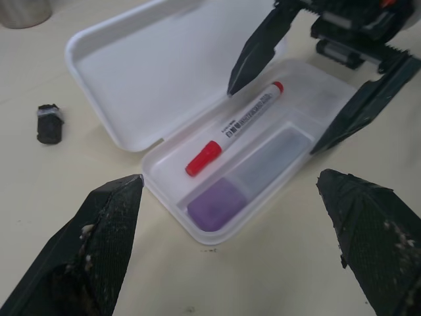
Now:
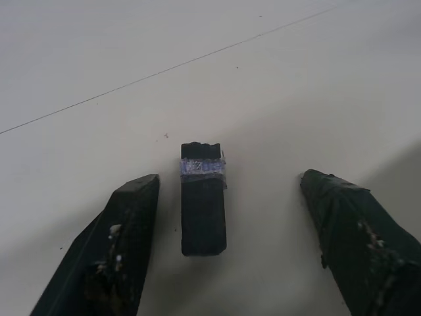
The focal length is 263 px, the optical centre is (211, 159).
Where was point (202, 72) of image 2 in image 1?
[63, 79]
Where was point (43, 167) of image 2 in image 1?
out of view
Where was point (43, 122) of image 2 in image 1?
out of view
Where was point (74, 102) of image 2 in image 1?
out of view
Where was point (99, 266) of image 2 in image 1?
on the gripper
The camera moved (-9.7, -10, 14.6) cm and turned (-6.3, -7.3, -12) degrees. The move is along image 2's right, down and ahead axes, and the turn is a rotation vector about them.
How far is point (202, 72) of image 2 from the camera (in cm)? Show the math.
In image 1: (63, 79)
Lens distortion: small
Corrected for the turn = (63, 79) rotated by (6.3, 7.3, 12) degrees = (121, 26)
Disparity in x = 121 - 202 = -81 px
Pixels from centre = 121 - 211 = -90 px
Depth = (focal length × move right - pixels from centre × move ahead) / disparity = (263 × (-9.7) - (-90) × 14.6) / (-81) = (-2551.1 - (-1314)) / (-81) = -1237.1 / (-81) = 15.3 cm
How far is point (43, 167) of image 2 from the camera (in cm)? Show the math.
In image 1: out of view, so can't triangulate
Depth ≈ 11.3 cm
